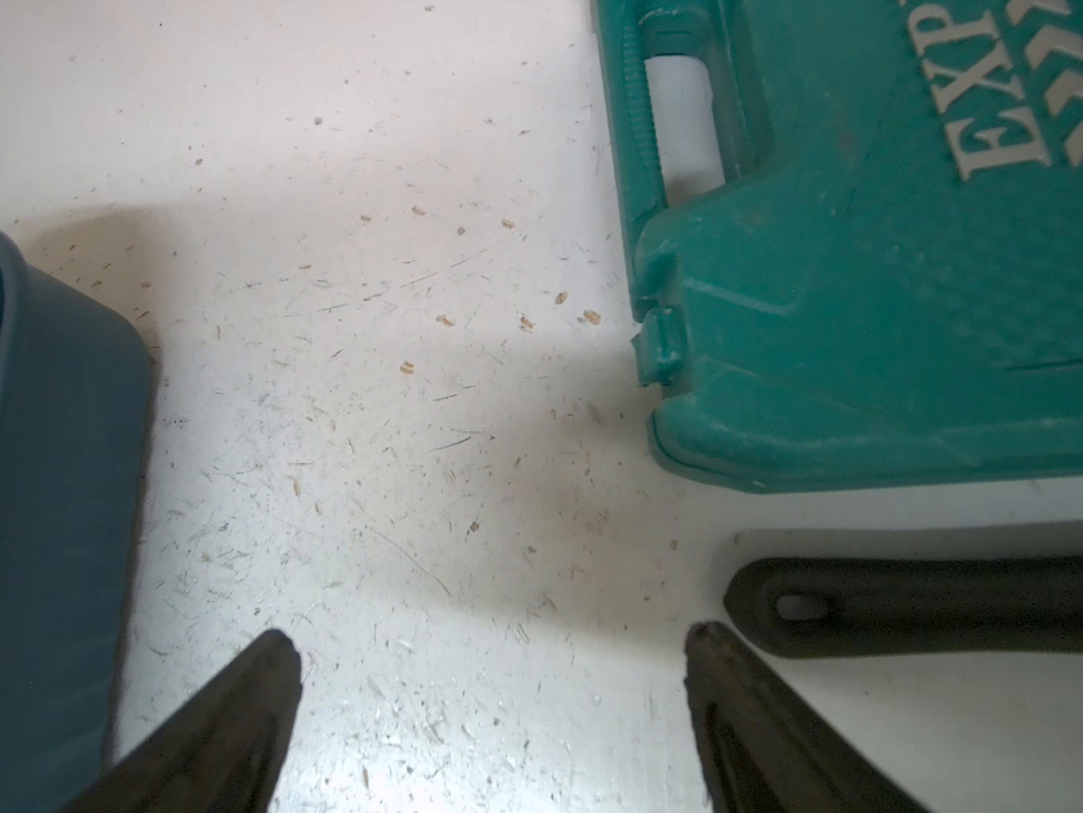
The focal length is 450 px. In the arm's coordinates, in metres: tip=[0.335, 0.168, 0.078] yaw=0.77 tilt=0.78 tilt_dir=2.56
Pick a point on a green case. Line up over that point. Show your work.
Green case: pixel (878, 317)
Where the gripper would land: (537, 616)
Gap right in the picture ≈ 0.090 m
Gap up in the picture ≈ 0.073 m
Picture right, in the arm's axes = (cos(yaw), sin(yaw)) = (cos(0.77), sin(0.77)) = (0.718, 0.696)
Picture up, in the arm's axes = (-sin(yaw), cos(yaw)) = (-0.696, 0.718)
Move = gap right × picture right + gap up × picture up = 0.090 × (0.718, 0.696) + 0.073 × (-0.696, 0.718) = (0.014, 0.115) m
New position = tip + move = (0.335, 0.168) + (0.014, 0.115) = (0.349, 0.283) m
Distance to move = √(0.014² + 0.115²) = 0.116 m
Lined up to begin with (within 0.02 m)? 0.116 ≥ 0.02, so no
